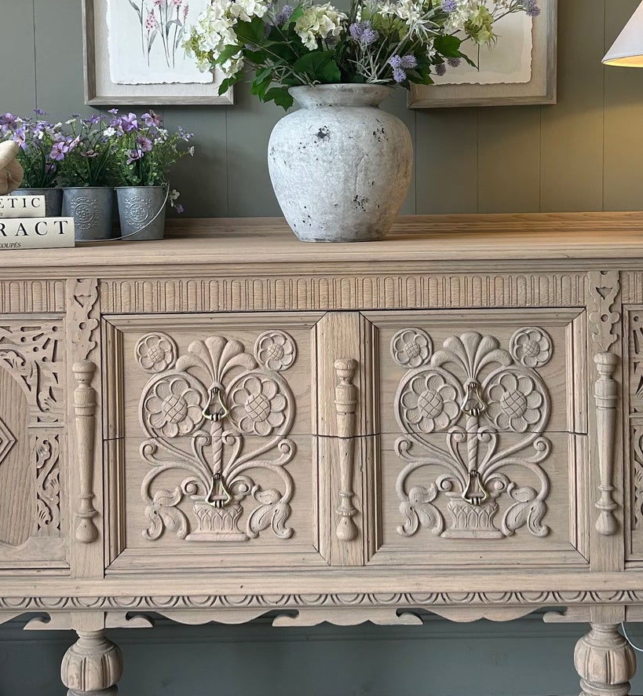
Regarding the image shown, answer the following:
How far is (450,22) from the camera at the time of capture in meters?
2.05

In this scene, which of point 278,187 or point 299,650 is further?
point 299,650

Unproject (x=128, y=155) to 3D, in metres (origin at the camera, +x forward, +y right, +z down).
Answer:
(2.29, -0.43, -0.43)

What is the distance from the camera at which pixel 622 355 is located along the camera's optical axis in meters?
1.86

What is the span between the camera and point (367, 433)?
6.19 feet

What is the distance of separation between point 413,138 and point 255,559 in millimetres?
1100

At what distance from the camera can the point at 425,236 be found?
7.75ft

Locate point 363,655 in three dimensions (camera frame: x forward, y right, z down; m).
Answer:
(2.56, 0.10, 0.76)

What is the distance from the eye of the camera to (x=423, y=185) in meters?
2.45

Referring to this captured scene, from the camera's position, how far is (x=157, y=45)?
2.41m

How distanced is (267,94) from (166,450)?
0.76 meters

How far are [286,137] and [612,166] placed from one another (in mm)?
902

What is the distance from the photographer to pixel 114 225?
2.36 meters

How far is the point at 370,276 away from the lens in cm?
186

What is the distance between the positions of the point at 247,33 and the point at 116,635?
1497 mm

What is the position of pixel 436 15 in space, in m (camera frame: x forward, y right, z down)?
(2.01, 0.23, -0.67)

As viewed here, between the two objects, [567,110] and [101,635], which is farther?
[567,110]

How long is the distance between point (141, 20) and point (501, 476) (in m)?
1.37

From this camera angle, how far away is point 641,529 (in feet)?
6.20

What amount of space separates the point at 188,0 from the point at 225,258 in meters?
0.89
